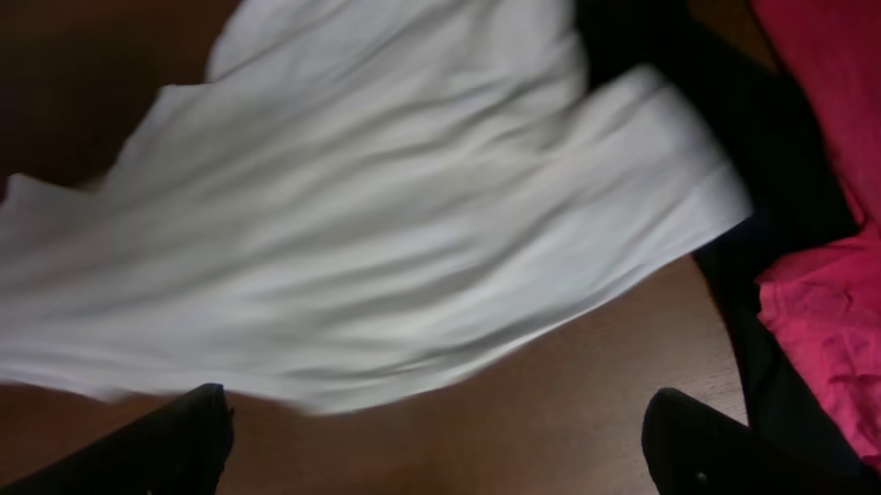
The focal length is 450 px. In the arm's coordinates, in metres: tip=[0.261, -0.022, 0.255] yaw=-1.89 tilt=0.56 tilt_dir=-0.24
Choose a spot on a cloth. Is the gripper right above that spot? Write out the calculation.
Cloth: pixel (821, 283)
Spot straight below the gripper: (454, 331)
Offset right in the picture ≈ 0.260 m
Offset up in the picture ≈ 0.039 m
Picture right, in the arm's axes = (cos(yaw), sin(yaw)) = (cos(-1.89), sin(-1.89)) = (-0.314, -0.949)
Picture up, in the arm's axes = (-sin(yaw), cos(yaw)) = (0.949, -0.314)
Move = offset right * picture right + offset up * picture up = 0.260 * (-0.314, -0.949) + 0.039 * (0.949, -0.314) = (-0.045, -0.259) m
Goal = tip + move = (0.261, -0.022) + (-0.045, -0.259) = (0.216, -0.281) m
Length of the move = sqrt((-0.045)^2 + (-0.259)^2) = 0.263 m
Lined up (within 0.02 m)? 0.263 >= 0.02, so no
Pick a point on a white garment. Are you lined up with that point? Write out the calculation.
White garment: pixel (375, 205)
Spot straight below the gripper: (454, 331)
Offset right in the picture ≈ -0.067 m
Offset up in the picture ≈ 0.103 m
Picture right, in the arm's axes = (cos(yaw), sin(yaw)) = (cos(-1.89), sin(-1.89)) = (-0.314, -0.949)
Picture up, in the arm's axes = (-sin(yaw), cos(yaw)) = (0.949, -0.314)
Move = offset right * picture right + offset up * picture up = -0.067 * (-0.314, -0.949) + 0.103 * (0.949, -0.314) = (0.119, 0.031) m
Goal = tip + move = (0.261, -0.022) + (0.119, 0.031) = (0.380, 0.009) m
Length of the move = sqrt(0.119^2 + 0.031^2) = 0.123 m
Lined up (within 0.02 m)? 0.123 >= 0.02, so no
